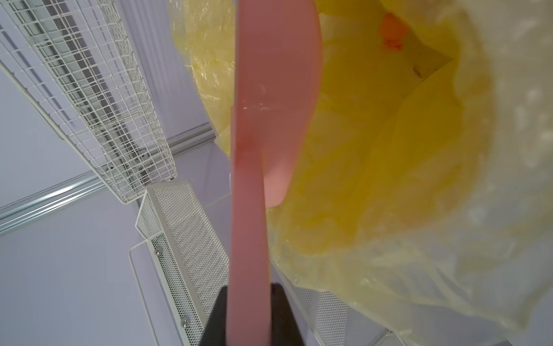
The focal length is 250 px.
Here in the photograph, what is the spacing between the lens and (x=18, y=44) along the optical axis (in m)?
0.264

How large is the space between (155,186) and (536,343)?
54.1cm

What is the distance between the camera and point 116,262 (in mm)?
411

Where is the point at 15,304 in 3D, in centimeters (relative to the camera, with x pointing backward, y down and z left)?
(-36.3, 19.5, 41.4)

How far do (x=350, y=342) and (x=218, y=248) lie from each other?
0.241 meters

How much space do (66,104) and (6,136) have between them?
9.3 cm

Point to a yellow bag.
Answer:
(383,155)

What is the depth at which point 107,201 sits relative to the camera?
0.458m

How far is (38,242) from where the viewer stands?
408 millimetres

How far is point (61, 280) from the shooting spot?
0.388m

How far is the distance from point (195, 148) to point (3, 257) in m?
0.377

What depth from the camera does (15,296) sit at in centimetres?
36.8

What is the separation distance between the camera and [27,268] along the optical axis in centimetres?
38.7

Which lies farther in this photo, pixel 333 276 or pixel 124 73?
pixel 124 73

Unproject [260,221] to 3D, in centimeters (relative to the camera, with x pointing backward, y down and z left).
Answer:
(-7.8, 1.4, 0.5)

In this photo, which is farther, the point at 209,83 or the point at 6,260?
the point at 6,260

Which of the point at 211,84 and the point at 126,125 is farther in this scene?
the point at 126,125

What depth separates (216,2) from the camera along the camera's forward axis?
0.566 feet

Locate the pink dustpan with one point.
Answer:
(273, 56)
